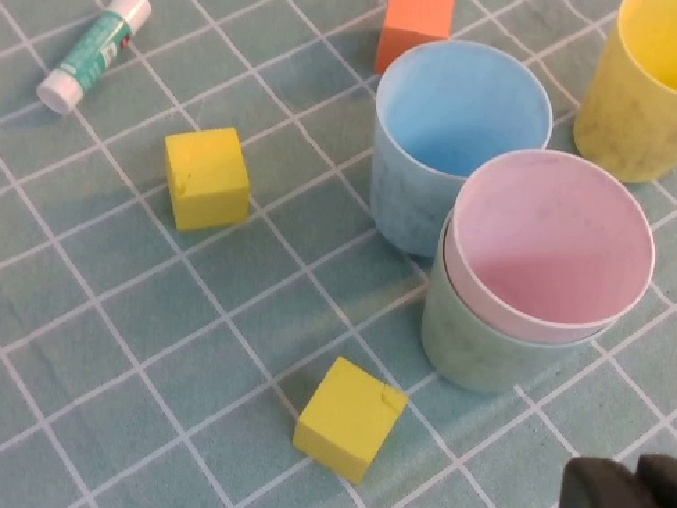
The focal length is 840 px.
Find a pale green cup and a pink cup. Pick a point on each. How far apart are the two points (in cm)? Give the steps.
Pale green cup: at (486, 354), depth ≈ 34.2 cm
Pink cup: at (551, 249), depth ≈ 36.9 cm
Difference across the image ≈ 5.6 cm
Depth difference = 36.9 - 34.2 = 2.7 cm
Total distance = √(difference across the image² + depth difference²) = √(5.6² + 2.7²) = 6.2 cm
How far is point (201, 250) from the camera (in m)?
0.42
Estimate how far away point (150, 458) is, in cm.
37.2
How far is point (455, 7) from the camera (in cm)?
51.4
